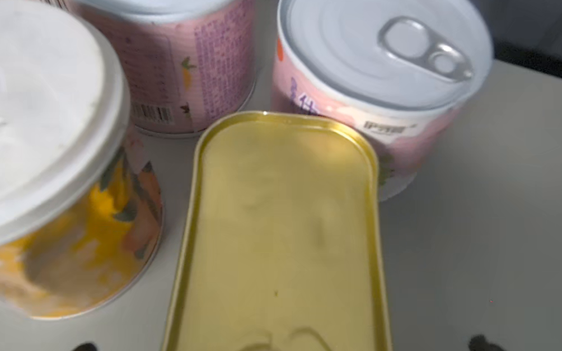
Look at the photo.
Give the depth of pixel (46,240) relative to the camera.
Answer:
~3.5 in.
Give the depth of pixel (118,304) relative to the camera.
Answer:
~5.4 in.
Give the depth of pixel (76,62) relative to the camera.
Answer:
~3.6 in.
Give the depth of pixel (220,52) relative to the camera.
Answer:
~5.6 in.
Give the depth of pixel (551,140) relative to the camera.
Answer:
~7.4 in.
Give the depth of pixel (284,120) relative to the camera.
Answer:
~4.7 in.
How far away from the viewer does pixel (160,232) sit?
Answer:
~5.7 in.
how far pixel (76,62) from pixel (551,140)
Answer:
~8.3 in.
